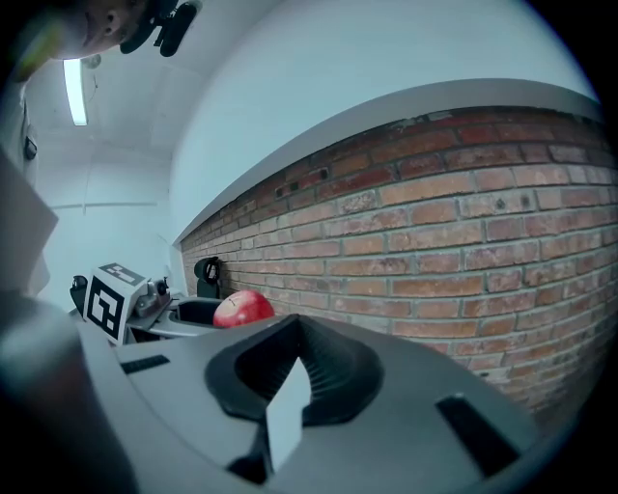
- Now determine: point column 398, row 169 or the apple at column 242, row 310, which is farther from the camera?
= point column 398, row 169
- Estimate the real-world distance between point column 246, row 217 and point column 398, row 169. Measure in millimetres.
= 632
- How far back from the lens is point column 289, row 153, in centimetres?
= 36.9
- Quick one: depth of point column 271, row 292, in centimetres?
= 60.2
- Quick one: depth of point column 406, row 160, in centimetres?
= 28.5
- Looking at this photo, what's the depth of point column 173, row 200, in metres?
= 1.390
